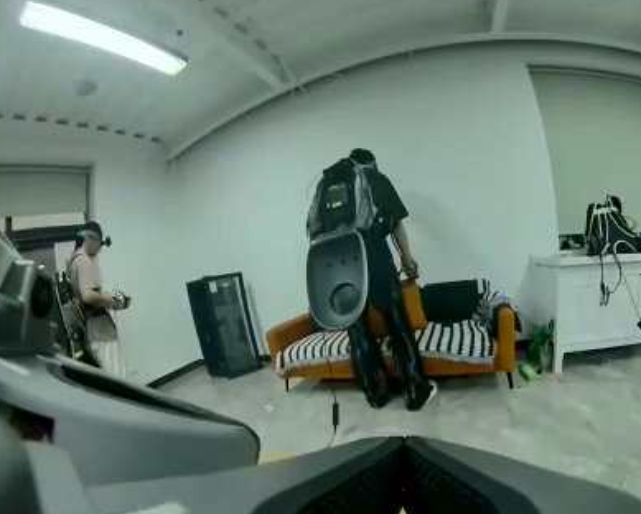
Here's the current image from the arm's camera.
The spot at 472,205 and the spot at 429,415 differ in depth, and the closer of them is the spot at 429,415.
In camera coordinates, the spot at 322,201 has a depth of 1.4 meters.
Judging by eye, the spot at 308,373 is 1.7 meters from the camera.
